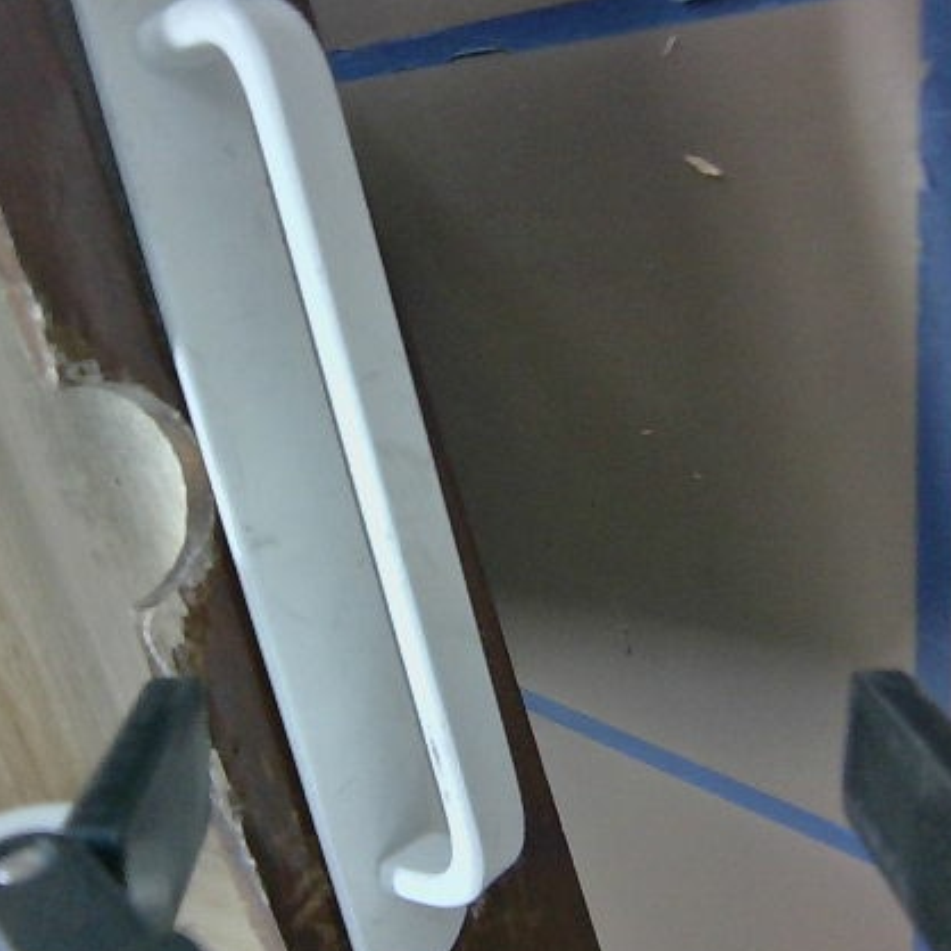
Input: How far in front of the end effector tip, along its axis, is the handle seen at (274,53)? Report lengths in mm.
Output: 19 millimetres.
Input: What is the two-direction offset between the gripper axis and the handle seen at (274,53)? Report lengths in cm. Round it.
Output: You'd move 4 centimetres to the left and 9 centimetres up.
